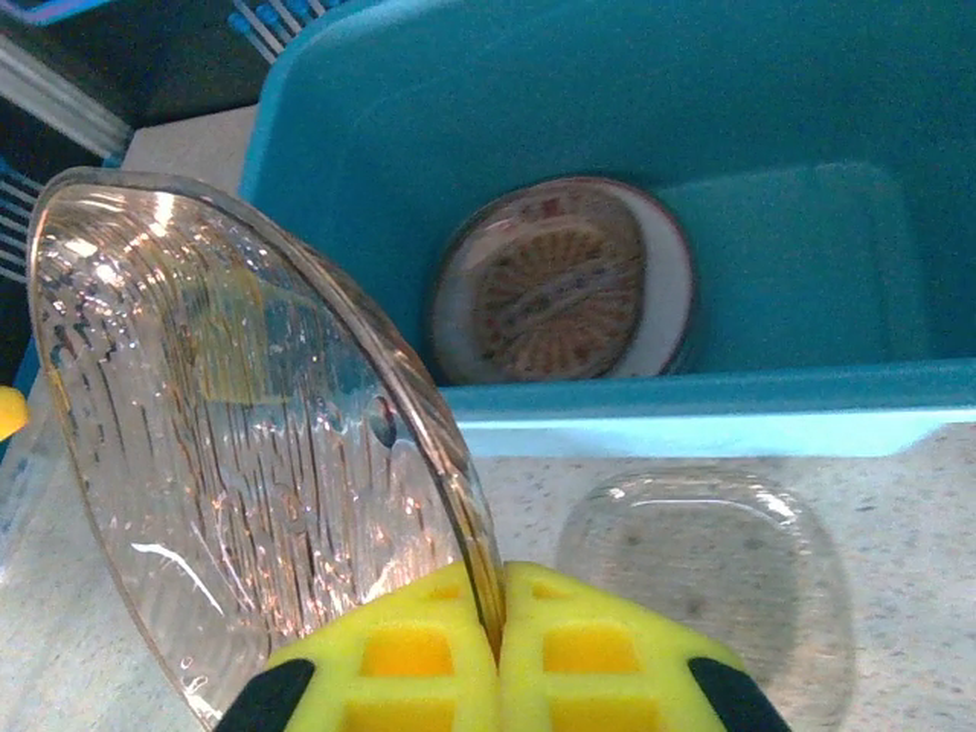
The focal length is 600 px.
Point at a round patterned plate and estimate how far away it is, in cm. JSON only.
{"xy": [558, 298], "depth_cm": 37.9}
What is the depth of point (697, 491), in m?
0.33
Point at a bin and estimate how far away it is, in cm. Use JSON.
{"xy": [612, 92], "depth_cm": 32.7}
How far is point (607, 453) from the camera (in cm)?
34.3
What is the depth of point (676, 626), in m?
0.07
